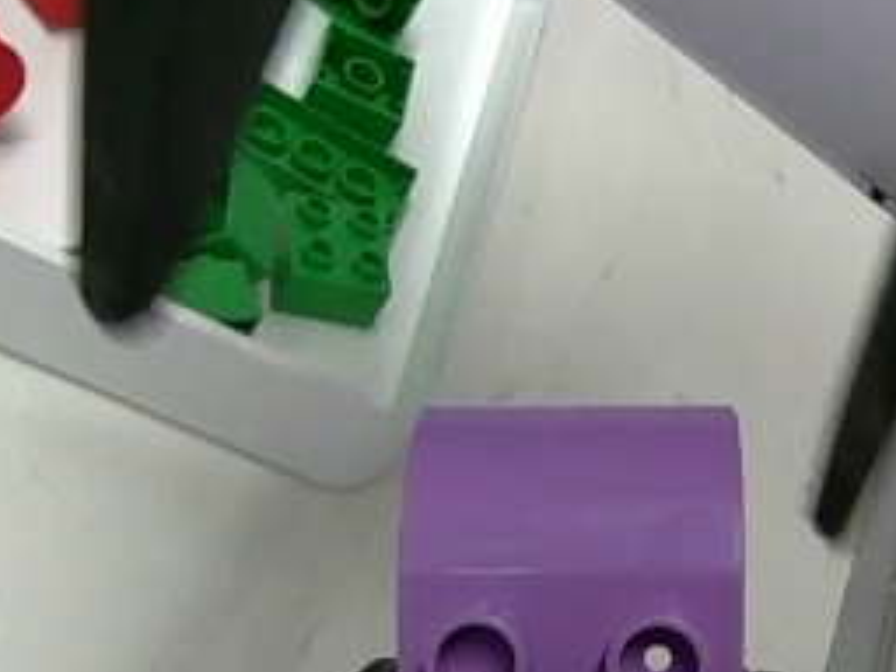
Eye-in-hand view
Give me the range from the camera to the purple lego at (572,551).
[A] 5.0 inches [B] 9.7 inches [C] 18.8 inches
[A] 5.0 inches
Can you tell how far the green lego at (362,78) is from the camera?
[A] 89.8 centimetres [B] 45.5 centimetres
[B] 45.5 centimetres
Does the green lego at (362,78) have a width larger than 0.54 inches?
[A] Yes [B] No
[A] Yes
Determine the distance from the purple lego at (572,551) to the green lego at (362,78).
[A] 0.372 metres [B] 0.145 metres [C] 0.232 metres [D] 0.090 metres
[A] 0.372 metres
